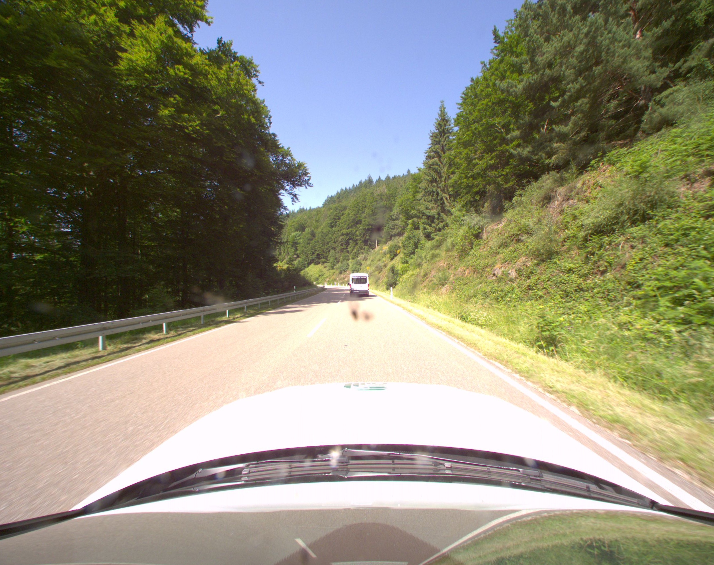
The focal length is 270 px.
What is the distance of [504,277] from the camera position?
14139 mm

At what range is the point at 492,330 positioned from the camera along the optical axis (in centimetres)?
926

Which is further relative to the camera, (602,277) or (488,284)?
(488,284)

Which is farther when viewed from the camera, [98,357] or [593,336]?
[98,357]

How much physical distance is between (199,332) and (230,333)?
4.30ft

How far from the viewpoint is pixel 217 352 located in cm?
612

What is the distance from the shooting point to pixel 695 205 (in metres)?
7.30

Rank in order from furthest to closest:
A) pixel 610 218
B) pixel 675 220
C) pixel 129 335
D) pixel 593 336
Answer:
pixel 610 218 > pixel 675 220 > pixel 129 335 > pixel 593 336

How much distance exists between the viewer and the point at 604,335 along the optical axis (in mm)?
5646

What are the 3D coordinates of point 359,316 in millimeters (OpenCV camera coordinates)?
(-120, 1594, 12348)

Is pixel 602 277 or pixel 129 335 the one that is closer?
pixel 129 335

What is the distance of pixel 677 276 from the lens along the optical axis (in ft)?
18.8

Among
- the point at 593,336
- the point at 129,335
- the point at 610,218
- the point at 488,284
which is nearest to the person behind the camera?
the point at 593,336

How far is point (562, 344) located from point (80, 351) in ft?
37.3

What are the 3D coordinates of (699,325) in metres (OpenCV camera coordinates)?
(6.19, 0.80, 4.90)

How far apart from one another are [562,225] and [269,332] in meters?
14.4

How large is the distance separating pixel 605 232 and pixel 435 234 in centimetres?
2911

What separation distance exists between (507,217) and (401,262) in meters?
24.6

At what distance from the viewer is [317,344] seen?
666 centimetres

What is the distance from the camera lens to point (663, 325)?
192 inches

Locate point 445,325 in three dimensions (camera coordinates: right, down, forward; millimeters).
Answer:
(2768, 1460, 8877)

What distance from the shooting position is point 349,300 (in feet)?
74.1

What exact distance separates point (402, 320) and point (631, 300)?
21.4 feet
